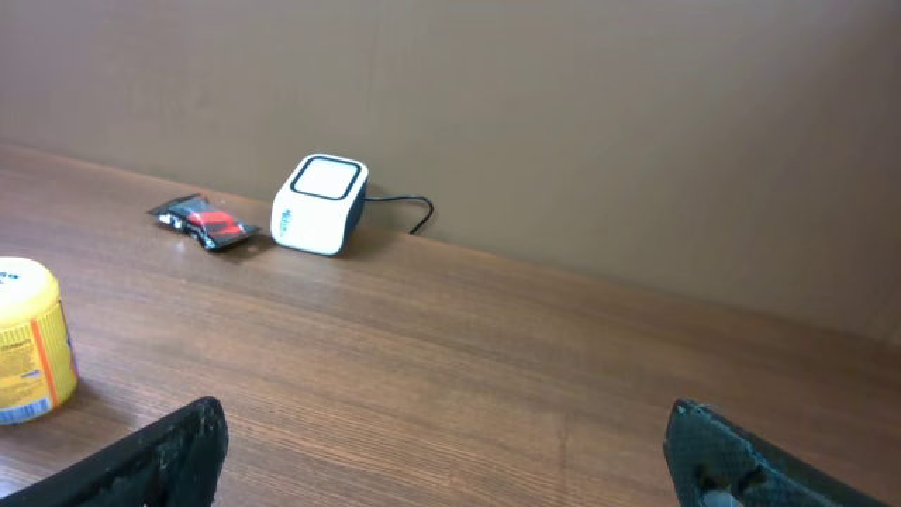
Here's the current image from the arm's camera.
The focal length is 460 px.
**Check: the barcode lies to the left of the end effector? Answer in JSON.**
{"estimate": true}

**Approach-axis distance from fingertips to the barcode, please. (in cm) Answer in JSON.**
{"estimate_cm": 13.9}

